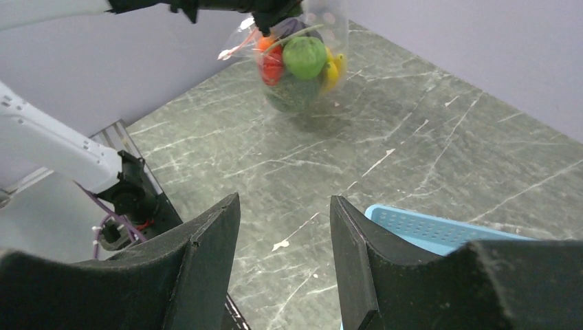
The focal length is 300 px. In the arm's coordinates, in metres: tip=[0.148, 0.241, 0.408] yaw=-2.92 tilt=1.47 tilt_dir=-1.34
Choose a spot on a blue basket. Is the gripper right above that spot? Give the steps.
Blue basket: pixel (438, 234)
Going straight down, the gripper lands at: (327, 315)
Gap right in the picture: about 0.189 m
Gap up in the picture: about 0.111 m
Picture right, in the arm's axes = (cos(yaw), sin(yaw)) = (cos(-2.92), sin(-2.92)) = (-0.976, -0.220)
Picture up, in the arm's axes = (-sin(yaw), cos(yaw)) = (0.220, -0.976)
Move = gap right * picture right + gap up * picture up = 0.189 * (-0.976, -0.220) + 0.111 * (0.220, -0.976) = (-0.160, -0.150) m
New position = tip + move = (0.148, 0.241) + (-0.160, -0.150) = (-0.012, 0.091) m
Distance to move = sqrt((-0.160)^2 + (-0.150)^2) = 0.219 m
Lined up (within 0.02 m)? 0.219 >= 0.02, so no
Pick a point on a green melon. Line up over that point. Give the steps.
Green melon: pixel (304, 49)
Going straight down, the gripper lands at: (327, 315)
Gap right in the picture: about -0.004 m
Gap up in the picture: about 0.376 m
Picture right, in the arm's axes = (cos(yaw), sin(yaw)) = (cos(-2.92), sin(-2.92)) = (-0.976, -0.220)
Picture up, in the arm's axes = (-sin(yaw), cos(yaw)) = (0.220, -0.976)
Move = gap right * picture right + gap up * picture up = -0.004 * (-0.976, -0.220) + 0.376 * (0.220, -0.976) = (0.087, -0.366) m
New position = tip + move = (0.148, 0.241) + (0.087, -0.366) = (0.235, -0.125) m
Distance to move = sqrt(0.087^2 + (-0.366)^2) = 0.376 m
Already lined up (within 0.02 m)? 0.376 >= 0.02, so no
